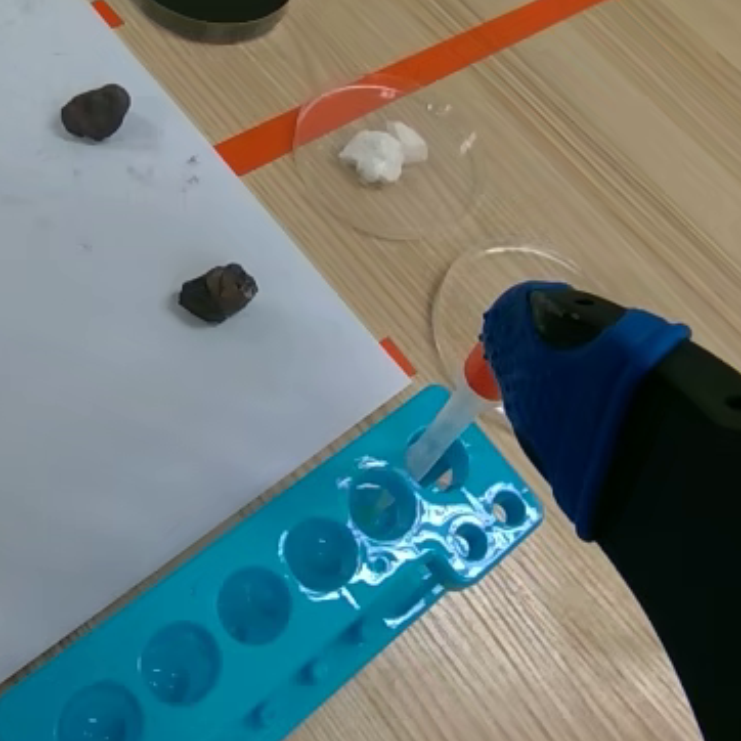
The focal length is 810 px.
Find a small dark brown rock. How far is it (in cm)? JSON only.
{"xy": [222, 291], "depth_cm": 30.5}
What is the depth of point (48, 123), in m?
0.35
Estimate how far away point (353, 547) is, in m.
0.23
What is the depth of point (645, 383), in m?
0.09
